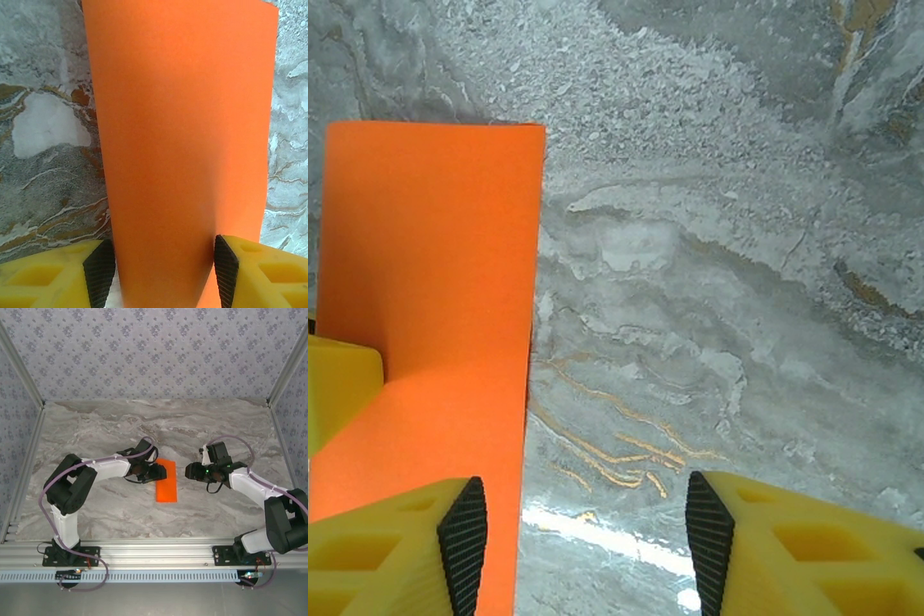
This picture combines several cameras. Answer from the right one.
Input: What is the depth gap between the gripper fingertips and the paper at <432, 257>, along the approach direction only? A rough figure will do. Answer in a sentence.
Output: The approach depth from the fingertips to the paper at <432, 257> is about 10 centimetres.
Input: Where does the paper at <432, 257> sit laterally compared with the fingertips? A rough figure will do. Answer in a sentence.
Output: In the left-right direction, the paper at <432, 257> is displaced from the claw by 5 centimetres left.
